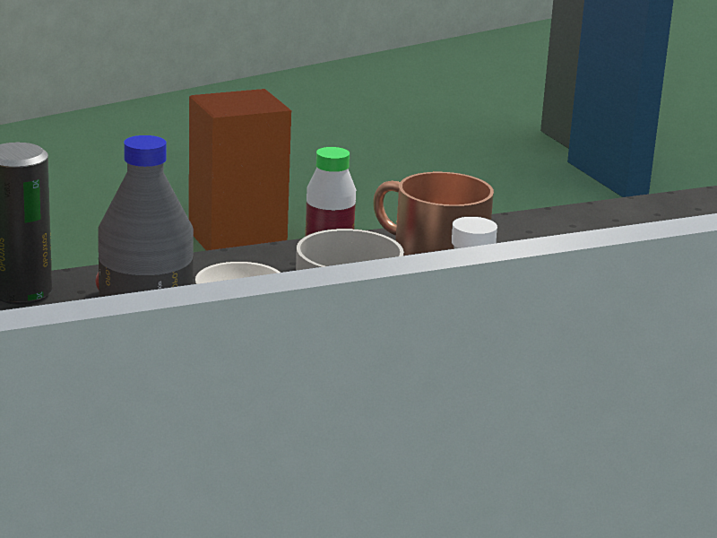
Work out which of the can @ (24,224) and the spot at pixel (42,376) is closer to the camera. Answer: the spot at pixel (42,376)
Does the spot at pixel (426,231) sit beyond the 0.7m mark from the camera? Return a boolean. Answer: true
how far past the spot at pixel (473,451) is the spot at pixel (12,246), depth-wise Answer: about 0.56m
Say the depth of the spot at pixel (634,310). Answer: about 0.84m
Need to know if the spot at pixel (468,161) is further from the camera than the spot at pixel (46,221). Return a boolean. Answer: true
